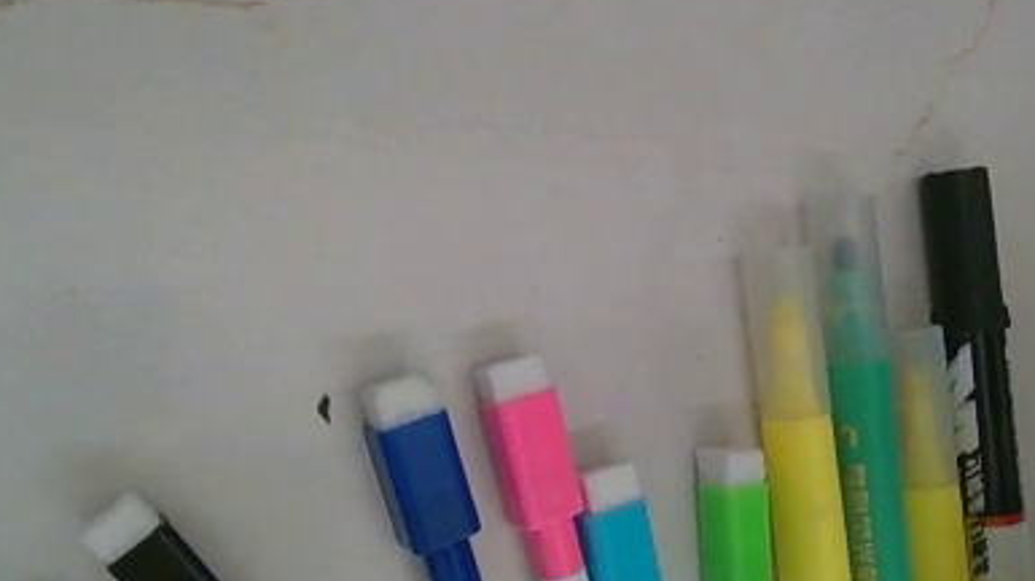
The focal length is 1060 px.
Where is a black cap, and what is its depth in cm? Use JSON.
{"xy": [958, 213], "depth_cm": 24.1}
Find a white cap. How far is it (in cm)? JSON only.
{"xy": [127, 523], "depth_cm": 16.1}
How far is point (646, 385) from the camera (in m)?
0.21
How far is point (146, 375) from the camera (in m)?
0.17
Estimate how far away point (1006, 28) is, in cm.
26.3
